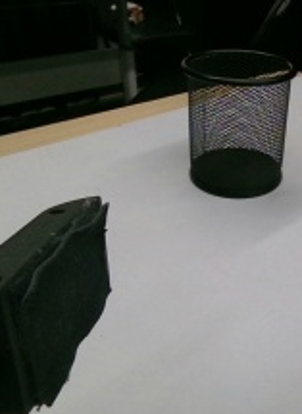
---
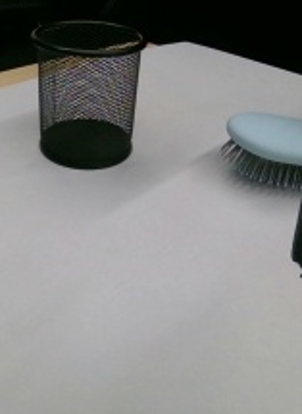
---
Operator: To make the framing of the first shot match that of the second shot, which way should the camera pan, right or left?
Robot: right
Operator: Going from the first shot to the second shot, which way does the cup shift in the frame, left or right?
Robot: left
